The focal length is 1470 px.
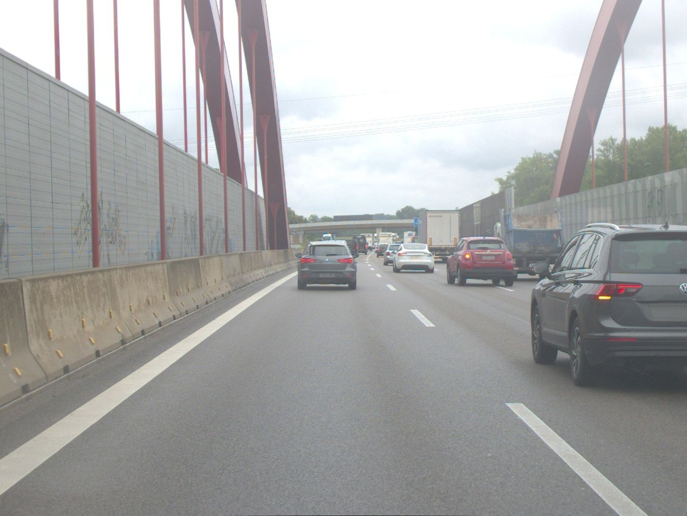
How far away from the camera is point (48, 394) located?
44.1ft

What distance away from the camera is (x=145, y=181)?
40.1m

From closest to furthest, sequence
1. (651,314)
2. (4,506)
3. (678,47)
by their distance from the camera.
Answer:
(4,506) < (651,314) < (678,47)

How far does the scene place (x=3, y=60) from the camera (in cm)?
2421

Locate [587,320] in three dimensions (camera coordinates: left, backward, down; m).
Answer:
(-2.44, -14.68, 0.61)

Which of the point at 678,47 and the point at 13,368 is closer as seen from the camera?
the point at 13,368

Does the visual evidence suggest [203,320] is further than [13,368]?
Yes

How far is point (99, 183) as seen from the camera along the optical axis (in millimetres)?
33045

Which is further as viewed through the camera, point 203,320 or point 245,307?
point 245,307

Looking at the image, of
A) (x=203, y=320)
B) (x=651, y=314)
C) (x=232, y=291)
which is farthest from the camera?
(x=232, y=291)

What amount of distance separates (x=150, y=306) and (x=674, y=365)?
423 inches

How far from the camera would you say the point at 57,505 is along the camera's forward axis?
27.0ft

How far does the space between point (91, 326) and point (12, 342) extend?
3.75 meters

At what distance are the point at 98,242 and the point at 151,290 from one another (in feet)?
36.3

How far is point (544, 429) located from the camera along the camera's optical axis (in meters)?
11.5

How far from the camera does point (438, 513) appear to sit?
7.98 m

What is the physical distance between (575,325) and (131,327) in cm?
664

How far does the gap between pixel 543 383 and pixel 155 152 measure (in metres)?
28.2

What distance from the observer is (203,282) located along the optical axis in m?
29.7

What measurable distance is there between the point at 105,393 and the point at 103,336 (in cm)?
335

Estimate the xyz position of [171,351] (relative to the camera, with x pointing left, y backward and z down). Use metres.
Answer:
(2.21, -18.93, 1.20)

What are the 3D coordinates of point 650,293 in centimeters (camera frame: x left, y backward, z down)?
(-268, -1286, 31)

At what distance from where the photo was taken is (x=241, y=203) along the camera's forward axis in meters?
56.9
